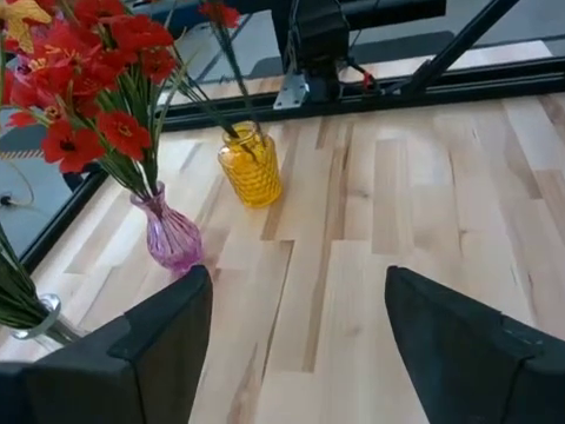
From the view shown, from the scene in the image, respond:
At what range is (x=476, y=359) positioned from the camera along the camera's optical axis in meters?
0.069

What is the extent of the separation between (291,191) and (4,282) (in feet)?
1.180

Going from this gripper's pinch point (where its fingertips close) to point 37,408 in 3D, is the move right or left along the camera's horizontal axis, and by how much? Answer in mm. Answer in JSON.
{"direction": "left", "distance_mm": 29}

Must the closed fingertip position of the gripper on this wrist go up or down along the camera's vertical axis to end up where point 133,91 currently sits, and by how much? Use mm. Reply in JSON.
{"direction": "up", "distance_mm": 115}

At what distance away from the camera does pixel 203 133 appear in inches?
26.96

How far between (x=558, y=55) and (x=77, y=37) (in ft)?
2.161

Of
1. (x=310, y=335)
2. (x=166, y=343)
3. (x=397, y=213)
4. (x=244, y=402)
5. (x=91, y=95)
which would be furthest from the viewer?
(x=397, y=213)

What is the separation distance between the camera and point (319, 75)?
0.616 meters

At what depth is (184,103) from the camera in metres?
0.783

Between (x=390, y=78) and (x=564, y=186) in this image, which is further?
(x=390, y=78)

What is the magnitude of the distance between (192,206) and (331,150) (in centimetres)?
21.7

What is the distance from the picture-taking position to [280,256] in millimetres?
434

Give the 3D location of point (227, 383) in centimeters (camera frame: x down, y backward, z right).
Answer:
(15.2, -33.5, -4.9)

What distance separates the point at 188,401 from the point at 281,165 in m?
0.492

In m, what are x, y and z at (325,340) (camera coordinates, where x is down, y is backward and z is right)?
(0.117, -0.347, 0.039)

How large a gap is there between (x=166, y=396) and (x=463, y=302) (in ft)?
0.210

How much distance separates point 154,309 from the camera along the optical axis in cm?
7.6

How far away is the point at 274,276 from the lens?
0.414 meters

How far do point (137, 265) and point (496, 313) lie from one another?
45.6 cm

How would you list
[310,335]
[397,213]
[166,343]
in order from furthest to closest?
[397,213] → [310,335] → [166,343]

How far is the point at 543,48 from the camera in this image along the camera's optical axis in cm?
64.5

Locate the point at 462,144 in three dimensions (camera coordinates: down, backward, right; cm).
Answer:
(-8.9, -51.3, 23.7)

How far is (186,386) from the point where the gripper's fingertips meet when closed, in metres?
0.043

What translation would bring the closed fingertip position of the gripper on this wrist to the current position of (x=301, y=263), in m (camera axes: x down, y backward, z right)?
(0.036, -0.310, 0.016)

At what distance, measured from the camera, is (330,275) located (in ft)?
1.312

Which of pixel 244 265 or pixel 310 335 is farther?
pixel 244 265

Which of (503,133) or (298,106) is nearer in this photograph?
(503,133)
